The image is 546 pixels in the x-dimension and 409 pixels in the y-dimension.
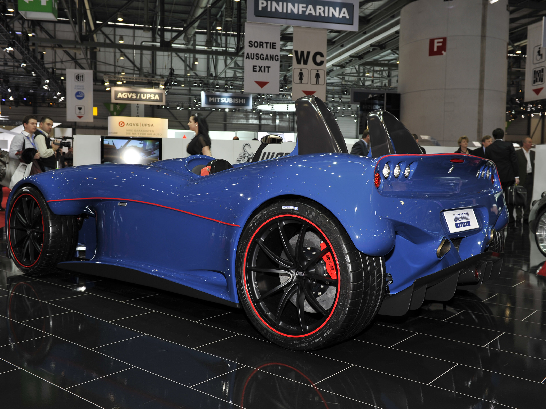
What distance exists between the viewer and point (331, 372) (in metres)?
2.18

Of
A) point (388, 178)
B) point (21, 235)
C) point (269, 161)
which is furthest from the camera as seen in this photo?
point (21, 235)

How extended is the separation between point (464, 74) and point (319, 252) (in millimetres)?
12915

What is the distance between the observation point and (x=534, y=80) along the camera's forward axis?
13449mm

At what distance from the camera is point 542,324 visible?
3055 millimetres

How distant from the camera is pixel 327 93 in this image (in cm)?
3294

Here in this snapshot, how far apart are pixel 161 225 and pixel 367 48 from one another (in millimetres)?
23009

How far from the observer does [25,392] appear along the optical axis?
1.93 metres

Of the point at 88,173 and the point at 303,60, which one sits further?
the point at 303,60

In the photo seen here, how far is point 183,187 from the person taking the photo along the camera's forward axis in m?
2.93

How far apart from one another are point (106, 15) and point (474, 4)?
16.1m

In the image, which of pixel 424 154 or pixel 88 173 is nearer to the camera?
pixel 424 154

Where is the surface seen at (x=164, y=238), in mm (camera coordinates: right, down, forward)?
(-679, 213, 2981)

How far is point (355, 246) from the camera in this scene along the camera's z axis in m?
2.16

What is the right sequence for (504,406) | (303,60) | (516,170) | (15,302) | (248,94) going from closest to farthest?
(504,406), (15,302), (516,170), (303,60), (248,94)

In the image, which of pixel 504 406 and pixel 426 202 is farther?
pixel 426 202

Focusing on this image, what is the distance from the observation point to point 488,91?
1372 centimetres

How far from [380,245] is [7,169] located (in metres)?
6.37

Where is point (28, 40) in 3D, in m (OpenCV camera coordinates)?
(-9.35, -6.29, 18.17)

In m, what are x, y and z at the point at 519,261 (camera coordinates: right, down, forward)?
(2.81, 0.66, 5.42)

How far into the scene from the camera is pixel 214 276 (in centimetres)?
275

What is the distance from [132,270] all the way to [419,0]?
13636 mm

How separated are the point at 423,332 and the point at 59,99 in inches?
1249
